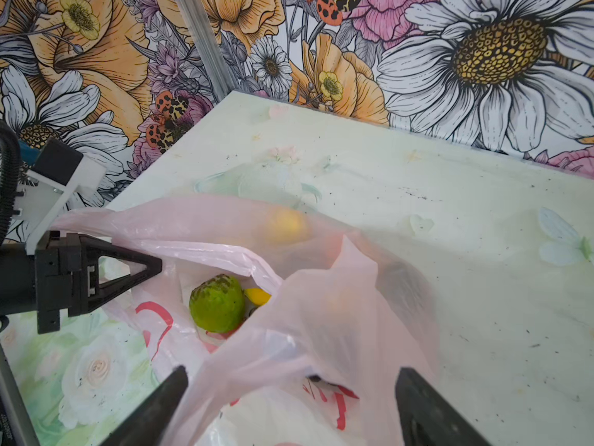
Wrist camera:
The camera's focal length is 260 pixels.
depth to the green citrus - 0.289 meters
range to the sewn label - no sewn label in view
